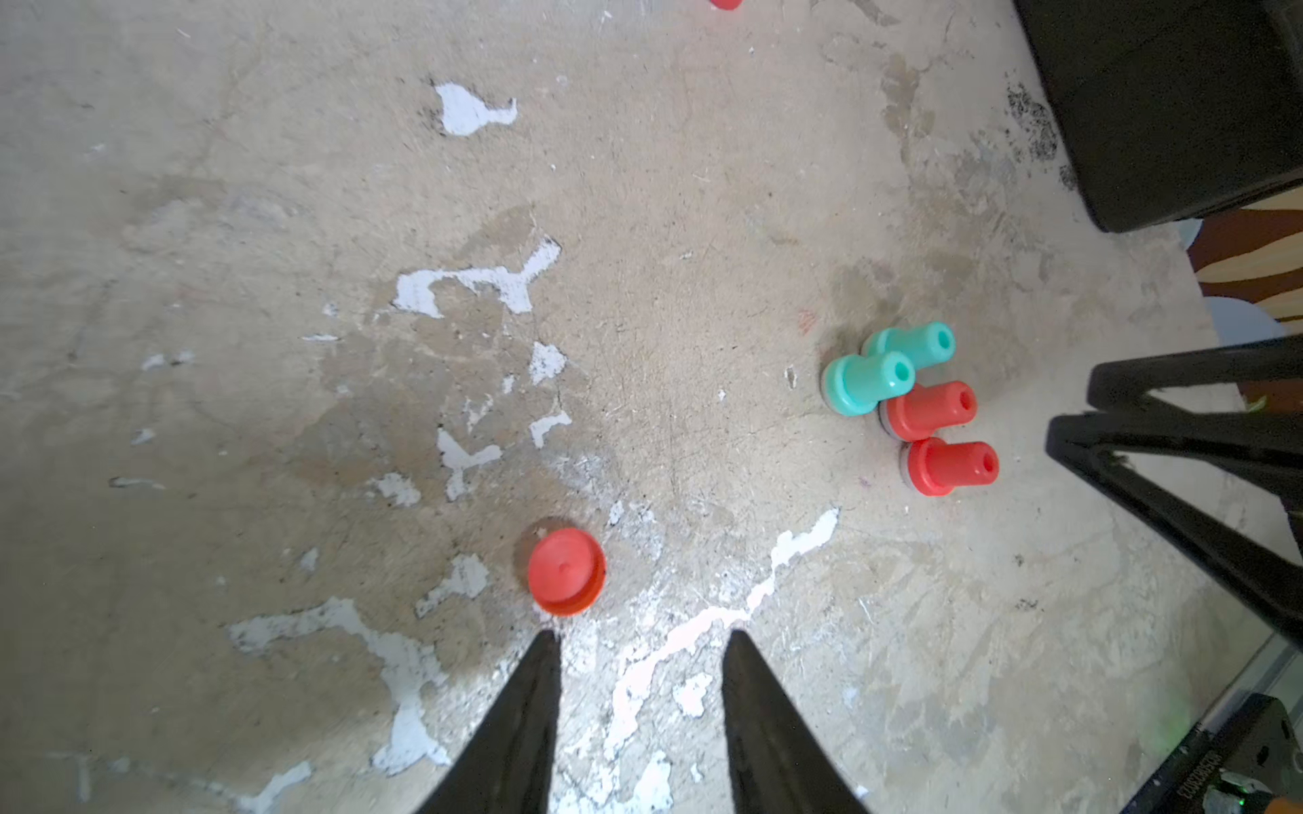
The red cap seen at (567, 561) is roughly 2.6 cm across.
